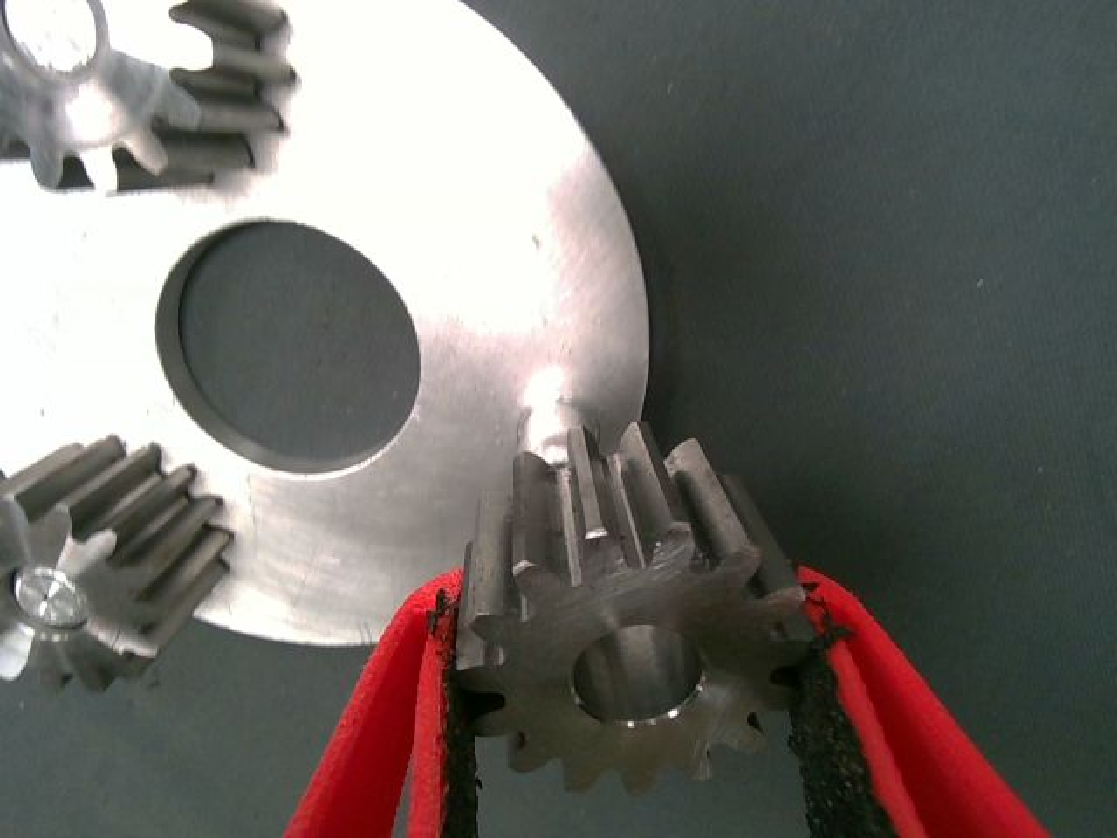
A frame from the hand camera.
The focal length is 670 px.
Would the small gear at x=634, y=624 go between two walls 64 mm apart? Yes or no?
Yes
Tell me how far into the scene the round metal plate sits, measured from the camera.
118 mm
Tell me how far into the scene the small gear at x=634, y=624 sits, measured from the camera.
76 mm
